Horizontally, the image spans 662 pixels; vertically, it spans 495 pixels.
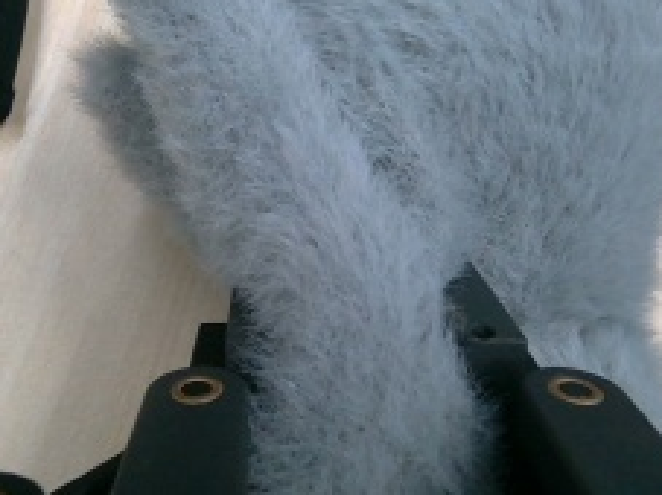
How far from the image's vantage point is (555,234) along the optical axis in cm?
11.5

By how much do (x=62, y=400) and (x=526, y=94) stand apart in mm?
107

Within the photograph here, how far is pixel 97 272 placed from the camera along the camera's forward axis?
13.5cm

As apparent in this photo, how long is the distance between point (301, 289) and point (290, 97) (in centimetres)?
2.8

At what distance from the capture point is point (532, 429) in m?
0.07

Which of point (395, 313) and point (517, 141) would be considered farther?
point (517, 141)

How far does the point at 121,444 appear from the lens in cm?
12.7

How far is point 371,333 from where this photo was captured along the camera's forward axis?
84mm

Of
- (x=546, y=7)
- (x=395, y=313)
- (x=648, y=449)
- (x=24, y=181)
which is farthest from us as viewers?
(x=24, y=181)

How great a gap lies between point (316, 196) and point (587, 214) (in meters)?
0.06

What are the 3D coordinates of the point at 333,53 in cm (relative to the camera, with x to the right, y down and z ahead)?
(0.0, -3.2, 10.5)

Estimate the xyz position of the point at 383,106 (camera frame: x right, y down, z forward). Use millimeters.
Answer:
(9, -23, 106)

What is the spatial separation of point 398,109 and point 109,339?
0.08m

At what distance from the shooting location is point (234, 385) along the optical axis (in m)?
0.07

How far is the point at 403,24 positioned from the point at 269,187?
42mm

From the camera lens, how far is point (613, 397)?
0.245 feet

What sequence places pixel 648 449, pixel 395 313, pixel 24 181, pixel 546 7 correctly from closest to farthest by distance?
pixel 648 449
pixel 395 313
pixel 546 7
pixel 24 181

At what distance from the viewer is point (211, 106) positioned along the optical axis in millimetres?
90

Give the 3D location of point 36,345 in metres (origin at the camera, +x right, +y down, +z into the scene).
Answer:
(-0.061, 0.020, 0.128)

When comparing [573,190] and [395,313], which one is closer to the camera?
[395,313]

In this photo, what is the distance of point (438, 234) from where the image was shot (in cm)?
10.4

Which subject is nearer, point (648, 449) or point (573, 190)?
point (648, 449)
